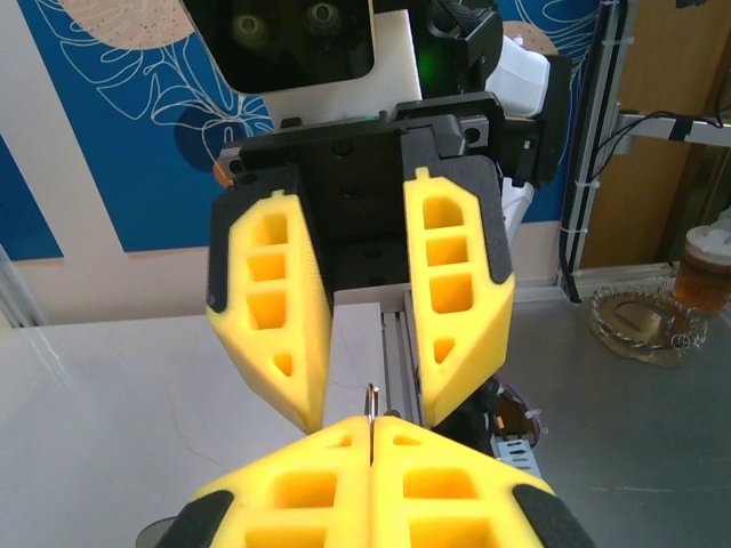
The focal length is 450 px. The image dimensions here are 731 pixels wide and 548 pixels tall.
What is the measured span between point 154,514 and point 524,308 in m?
0.628

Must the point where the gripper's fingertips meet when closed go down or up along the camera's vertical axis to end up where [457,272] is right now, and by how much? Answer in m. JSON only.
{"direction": "up", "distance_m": 0.035}

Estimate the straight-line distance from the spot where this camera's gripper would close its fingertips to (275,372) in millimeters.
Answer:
30

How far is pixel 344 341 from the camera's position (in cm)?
74.8

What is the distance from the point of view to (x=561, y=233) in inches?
30.47

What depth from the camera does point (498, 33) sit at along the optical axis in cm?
25.9

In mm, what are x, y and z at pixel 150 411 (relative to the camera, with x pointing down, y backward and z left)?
(203, -653, 316)

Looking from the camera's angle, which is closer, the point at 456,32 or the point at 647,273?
the point at 456,32

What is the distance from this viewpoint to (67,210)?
75.5 centimetres

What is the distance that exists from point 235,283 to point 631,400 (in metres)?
0.646

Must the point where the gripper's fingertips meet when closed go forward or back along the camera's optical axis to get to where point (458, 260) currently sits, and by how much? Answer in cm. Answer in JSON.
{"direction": "forward", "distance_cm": 3.0}

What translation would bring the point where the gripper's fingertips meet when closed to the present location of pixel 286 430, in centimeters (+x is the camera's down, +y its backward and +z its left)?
(17.9, -51.5, 11.0)

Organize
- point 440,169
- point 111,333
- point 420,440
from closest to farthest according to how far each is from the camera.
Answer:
point 420,440
point 440,169
point 111,333

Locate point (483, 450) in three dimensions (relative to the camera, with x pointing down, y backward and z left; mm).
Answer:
(216, -545, -143)

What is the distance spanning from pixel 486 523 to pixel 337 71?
0.369ft

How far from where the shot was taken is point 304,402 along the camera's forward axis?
0.349 feet

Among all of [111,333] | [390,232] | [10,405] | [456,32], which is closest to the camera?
[390,232]

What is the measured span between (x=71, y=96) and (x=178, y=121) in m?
0.155

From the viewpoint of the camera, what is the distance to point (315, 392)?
0.373ft

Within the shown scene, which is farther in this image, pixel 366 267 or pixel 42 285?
pixel 42 285

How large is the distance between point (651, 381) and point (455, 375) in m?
0.659

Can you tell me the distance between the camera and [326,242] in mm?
167

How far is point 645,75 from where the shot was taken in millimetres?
830

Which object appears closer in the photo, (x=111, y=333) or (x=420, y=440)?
(x=420, y=440)

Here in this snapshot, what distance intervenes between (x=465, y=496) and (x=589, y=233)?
39.82 inches

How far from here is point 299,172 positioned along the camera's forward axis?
0.481 ft

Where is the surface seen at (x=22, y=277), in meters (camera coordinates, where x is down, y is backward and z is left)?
(0.009, -0.826, 0.639)
